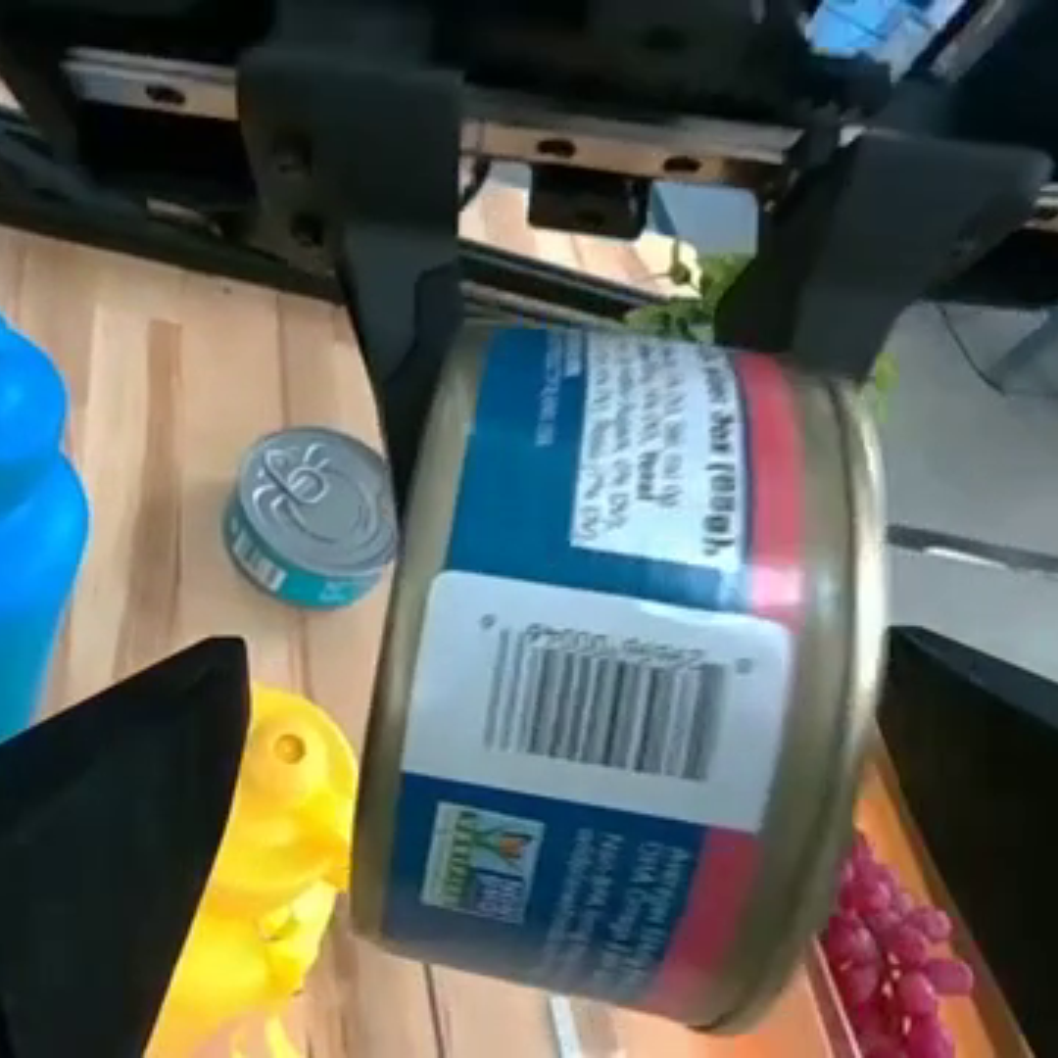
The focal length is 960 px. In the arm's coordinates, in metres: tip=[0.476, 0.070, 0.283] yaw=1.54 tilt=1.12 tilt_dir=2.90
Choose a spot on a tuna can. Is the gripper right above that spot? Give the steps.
Tuna can: at (627, 680)
Spot straight below the gripper: (588, 683)
Error right in the image ≈ -0.008 m (measured parallel to the ground, though from here the point appears right of the landing spot)
Error up in the image ≈ -0.012 m
Image right, in the arm's axes = (cos(yaw), sin(yaw)) = (cos(1.54), sin(1.54)) = (0.031, 1.000)
Image up, in the arm's axes = (-sin(yaw), cos(yaw)) = (-1.000, 0.031)
Move = error right × image right + error up × image up = -0.008 × (0.031, 1.000) + (-0.012) × (-1.000, 0.031) = (0.012, -0.008) m
Goal = tip + move = (0.476, 0.070) + (0.012, -0.008) = (0.488, 0.062) m
Length of the move = √(0.012² + (-0.008)²) = 0.014 m
Lined up (within 0.02 m)? 0.014 < 0.02, so yes
